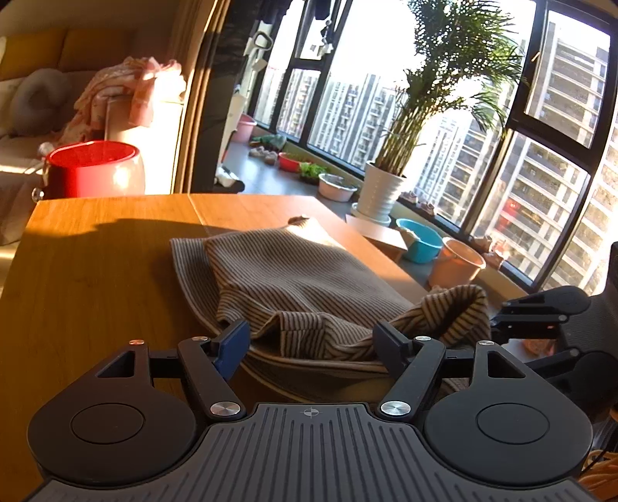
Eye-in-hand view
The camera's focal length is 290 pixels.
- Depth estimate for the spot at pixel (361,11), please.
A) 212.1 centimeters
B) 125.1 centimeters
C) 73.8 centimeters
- A) 212.1 centimeters
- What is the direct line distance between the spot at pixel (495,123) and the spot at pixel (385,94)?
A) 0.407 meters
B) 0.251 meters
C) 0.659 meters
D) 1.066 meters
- D) 1.066 meters
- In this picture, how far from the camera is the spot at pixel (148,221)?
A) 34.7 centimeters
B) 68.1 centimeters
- A) 34.7 centimeters
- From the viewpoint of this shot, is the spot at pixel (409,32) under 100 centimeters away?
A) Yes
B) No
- B) No
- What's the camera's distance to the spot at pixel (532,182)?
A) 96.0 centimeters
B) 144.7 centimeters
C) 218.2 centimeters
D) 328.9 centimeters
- B) 144.7 centimeters
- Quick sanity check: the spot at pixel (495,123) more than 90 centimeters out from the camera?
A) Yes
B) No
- A) Yes
